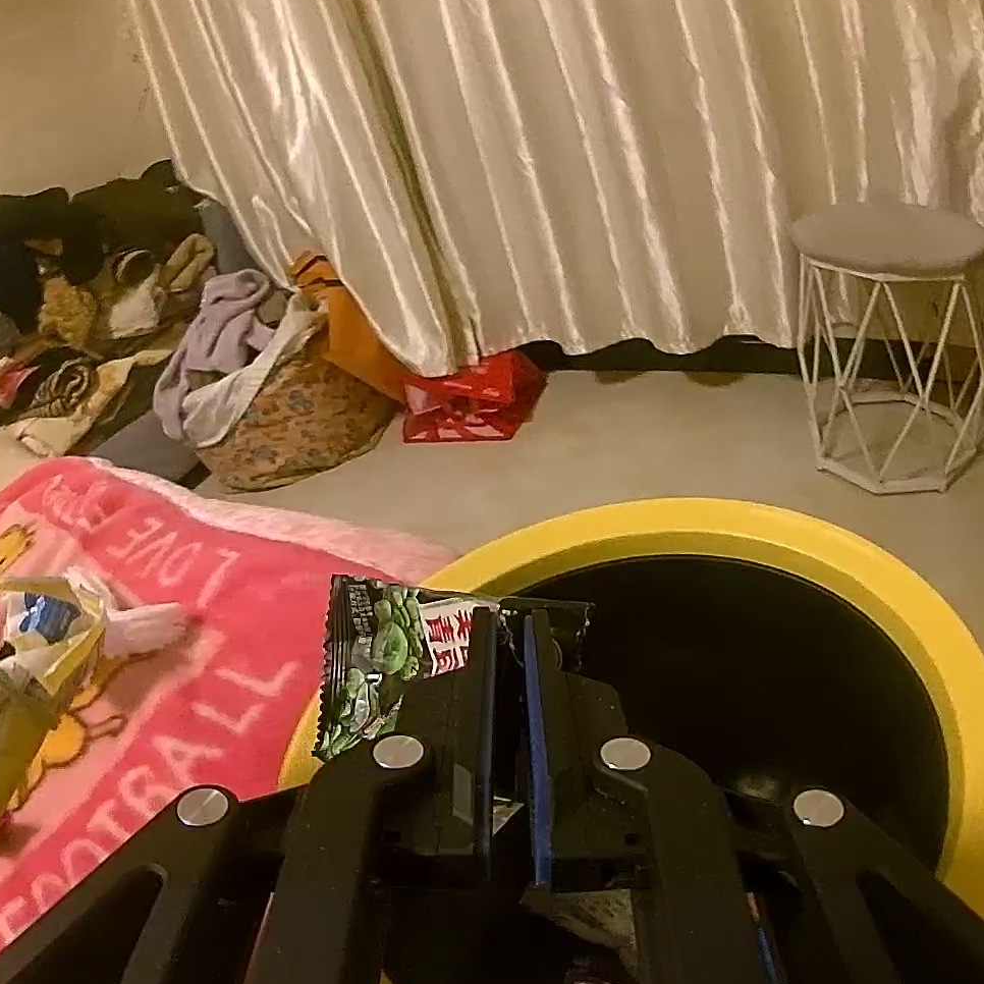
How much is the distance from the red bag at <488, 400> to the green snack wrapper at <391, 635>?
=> 1.40 metres
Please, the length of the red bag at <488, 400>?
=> 0.34 metres
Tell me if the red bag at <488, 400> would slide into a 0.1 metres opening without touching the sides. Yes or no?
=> no
